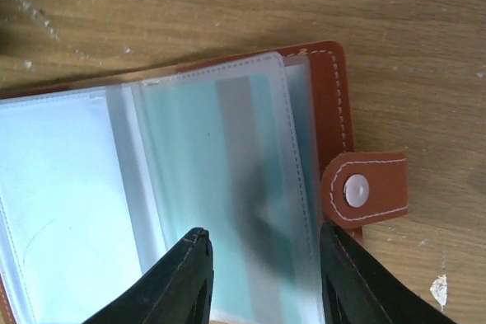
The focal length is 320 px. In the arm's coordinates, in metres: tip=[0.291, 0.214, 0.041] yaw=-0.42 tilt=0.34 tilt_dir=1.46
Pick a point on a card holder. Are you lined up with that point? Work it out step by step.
Card holder: pixel (227, 145)
Where the gripper would land: (270, 226)
Error right in the image ≈ -0.014 m
Error up in the image ≈ 0.027 m
Image right, in the arm's axes = (cos(yaw), sin(yaw)) = (cos(-0.42), sin(-0.42)) = (0.913, -0.408)
Image up, in the arm's axes = (-sin(yaw), cos(yaw)) = (0.408, 0.913)
Move = error right × image right + error up × image up = -0.014 × (0.913, -0.408) + 0.027 × (0.408, 0.913) = (-0.002, 0.030) m
Target = tip + move = (0.291, 0.214) + (-0.002, 0.030) = (0.289, 0.244) m
Distance to move = √((-0.002)² + 0.030²) = 0.030 m
Lined up (within 0.02 m)? 0.030 ≥ 0.02, so no
